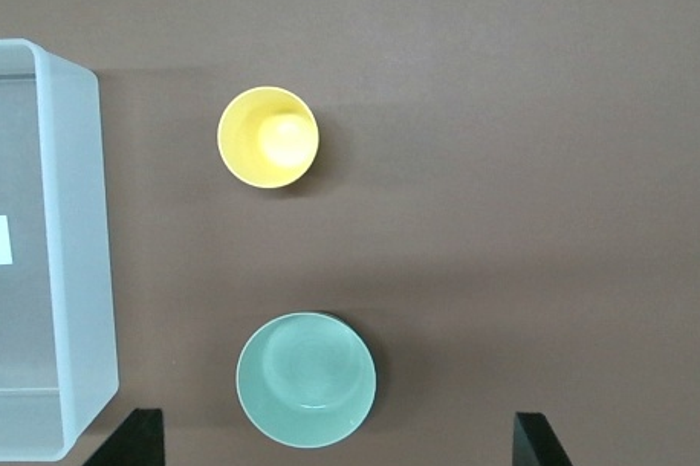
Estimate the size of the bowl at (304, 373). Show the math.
Actual span ≈ 12.2 cm
Edge pixels: (237, 379), (375, 379)
Apparent span = 375 - 237 = 138 px
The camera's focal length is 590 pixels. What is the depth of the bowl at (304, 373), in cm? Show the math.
Depth = focal length × actual span / apparent span = 590 × 12.2 / 138 = 52.2 cm
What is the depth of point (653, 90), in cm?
50.8
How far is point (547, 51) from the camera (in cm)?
50.6
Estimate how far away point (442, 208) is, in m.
0.53
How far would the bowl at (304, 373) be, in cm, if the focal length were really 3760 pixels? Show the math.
Depth = focal length × actual span / apparent span = 3760 × 12.2 / 138 = 332.4 cm
